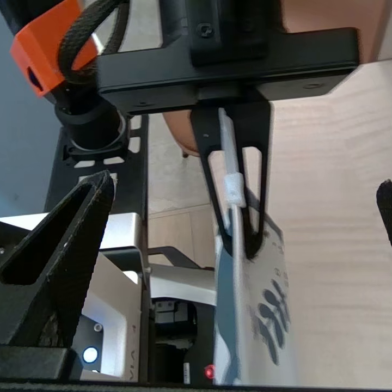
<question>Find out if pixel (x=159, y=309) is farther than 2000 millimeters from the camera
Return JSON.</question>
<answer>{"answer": false}</answer>
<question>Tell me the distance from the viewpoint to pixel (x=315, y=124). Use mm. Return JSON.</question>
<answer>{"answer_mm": 341}</answer>
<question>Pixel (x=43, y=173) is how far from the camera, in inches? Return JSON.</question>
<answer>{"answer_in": 46.2}</answer>
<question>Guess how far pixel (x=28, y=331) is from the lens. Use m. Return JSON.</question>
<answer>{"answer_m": 0.069}</answer>
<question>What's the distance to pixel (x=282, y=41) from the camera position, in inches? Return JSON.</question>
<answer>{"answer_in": 5.7}</answer>
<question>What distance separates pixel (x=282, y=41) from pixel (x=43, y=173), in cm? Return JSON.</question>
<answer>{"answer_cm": 115.6}</answer>
